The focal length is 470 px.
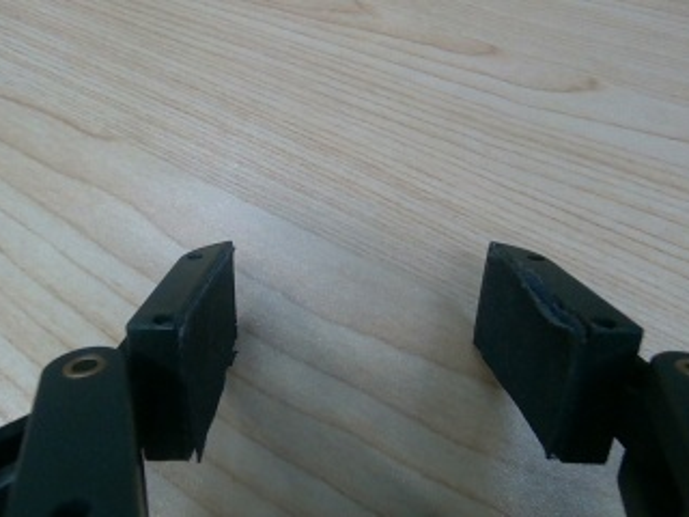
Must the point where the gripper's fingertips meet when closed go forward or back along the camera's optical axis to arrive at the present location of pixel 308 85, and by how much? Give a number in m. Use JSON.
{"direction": "forward", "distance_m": 0.037}

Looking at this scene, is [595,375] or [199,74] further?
[199,74]

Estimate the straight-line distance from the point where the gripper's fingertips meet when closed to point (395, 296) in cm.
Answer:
1.2

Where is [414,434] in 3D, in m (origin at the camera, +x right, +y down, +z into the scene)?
(0.014, 0.037, 0.099)

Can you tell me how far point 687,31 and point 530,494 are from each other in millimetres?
169

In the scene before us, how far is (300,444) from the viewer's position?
9.6 centimetres

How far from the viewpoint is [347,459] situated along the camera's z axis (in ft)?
0.31

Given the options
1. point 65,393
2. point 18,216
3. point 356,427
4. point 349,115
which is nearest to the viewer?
point 65,393

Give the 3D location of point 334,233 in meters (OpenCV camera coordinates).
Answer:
(-0.003, -0.006, 0.122)

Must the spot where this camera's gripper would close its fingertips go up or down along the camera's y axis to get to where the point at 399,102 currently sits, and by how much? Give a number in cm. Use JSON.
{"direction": "up", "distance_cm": 5.5}

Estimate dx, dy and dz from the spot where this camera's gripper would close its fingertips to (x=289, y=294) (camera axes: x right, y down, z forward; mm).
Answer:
(-14, 2, 1)

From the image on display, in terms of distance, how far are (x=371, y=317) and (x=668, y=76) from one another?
0.13 m

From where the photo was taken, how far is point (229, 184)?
0.421 ft

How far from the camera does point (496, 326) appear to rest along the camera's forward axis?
0.09m

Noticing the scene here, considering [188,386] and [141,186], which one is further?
[141,186]

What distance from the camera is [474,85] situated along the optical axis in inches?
6.01

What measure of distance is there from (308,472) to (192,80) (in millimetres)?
122

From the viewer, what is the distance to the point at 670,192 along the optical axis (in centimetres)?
13.4

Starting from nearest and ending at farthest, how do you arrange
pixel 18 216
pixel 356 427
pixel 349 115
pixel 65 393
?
pixel 65 393
pixel 356 427
pixel 18 216
pixel 349 115

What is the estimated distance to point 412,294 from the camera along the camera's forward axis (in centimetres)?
11.5

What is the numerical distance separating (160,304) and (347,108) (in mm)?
98

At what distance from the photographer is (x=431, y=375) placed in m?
0.10

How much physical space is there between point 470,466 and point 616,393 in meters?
0.04

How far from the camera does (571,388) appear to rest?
0.07 meters

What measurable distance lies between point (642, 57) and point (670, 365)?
0.14m

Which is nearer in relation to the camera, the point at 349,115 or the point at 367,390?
the point at 367,390

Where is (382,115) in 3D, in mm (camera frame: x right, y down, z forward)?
(11, -44, 144)
